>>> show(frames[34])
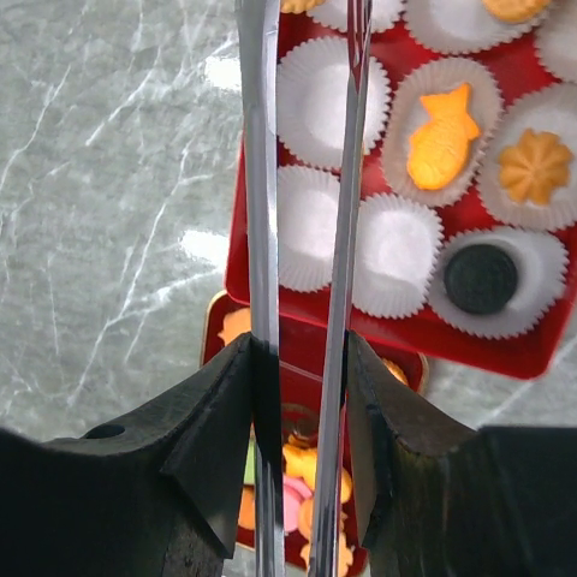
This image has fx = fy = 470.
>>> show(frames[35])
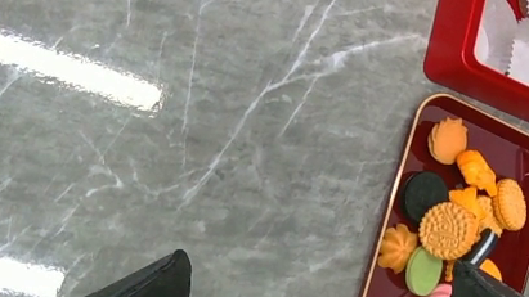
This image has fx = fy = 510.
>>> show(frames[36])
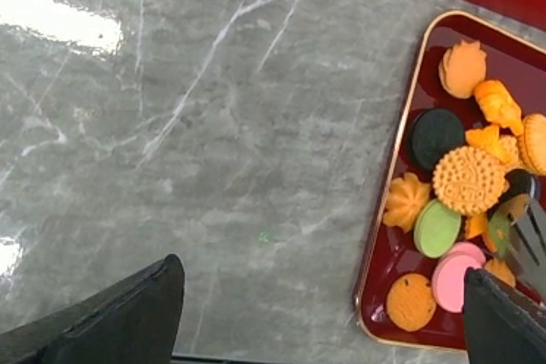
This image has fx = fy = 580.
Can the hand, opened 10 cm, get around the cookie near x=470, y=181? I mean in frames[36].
yes
